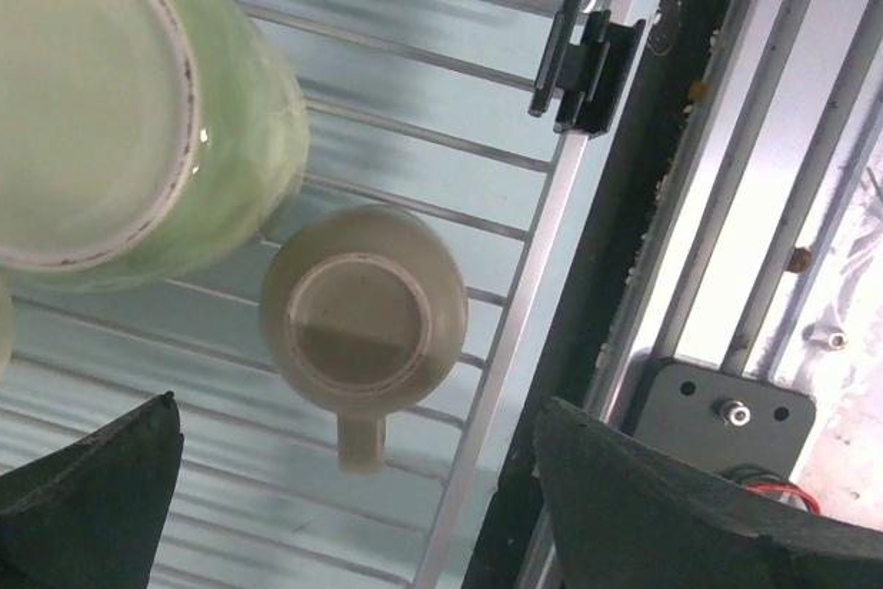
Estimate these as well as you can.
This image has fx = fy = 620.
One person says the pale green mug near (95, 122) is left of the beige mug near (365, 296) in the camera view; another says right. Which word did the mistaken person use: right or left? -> right
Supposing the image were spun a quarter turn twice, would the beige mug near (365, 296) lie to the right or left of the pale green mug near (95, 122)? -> left
